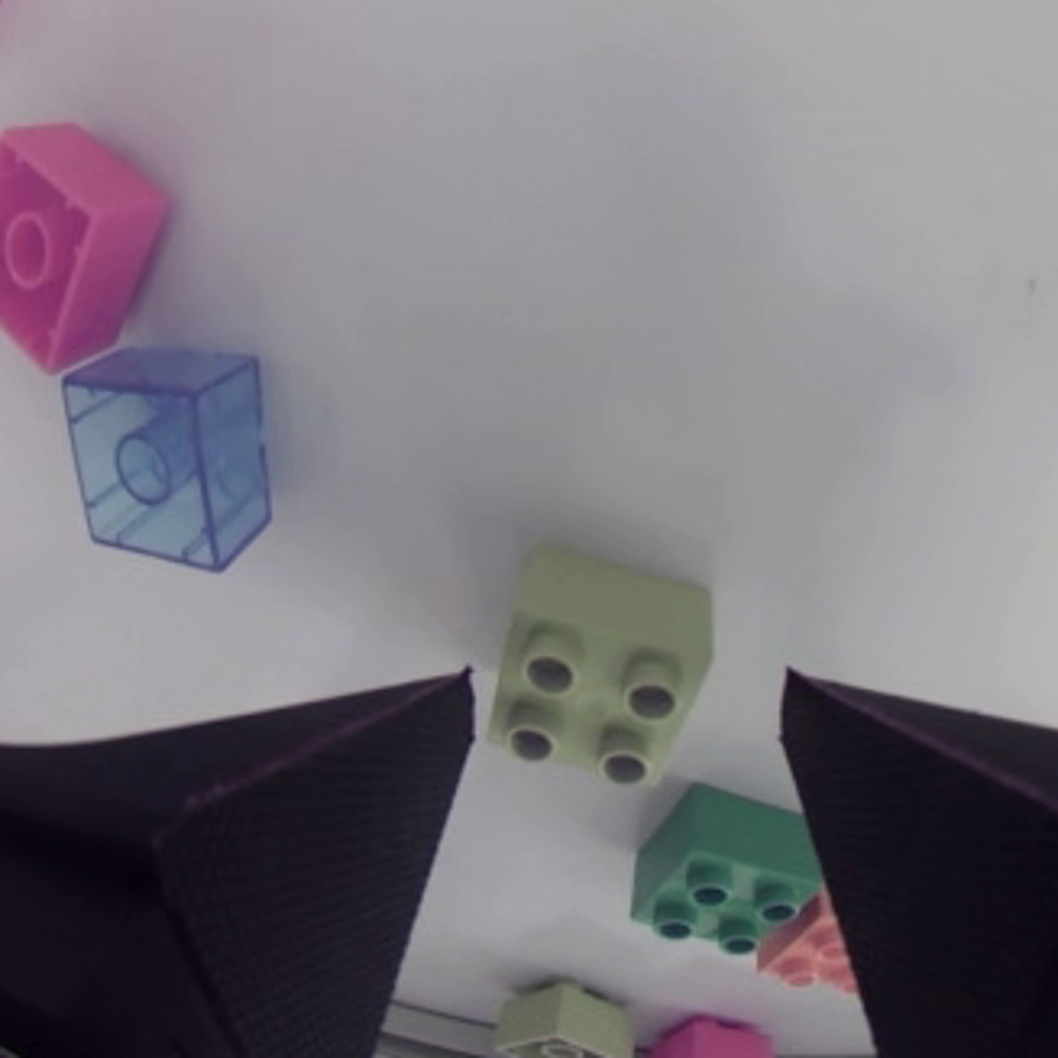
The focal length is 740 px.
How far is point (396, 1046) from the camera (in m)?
0.203
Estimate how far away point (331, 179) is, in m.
0.099
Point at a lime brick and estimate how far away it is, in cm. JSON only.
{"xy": [600, 668], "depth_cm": 11.1}
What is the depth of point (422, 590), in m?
0.131
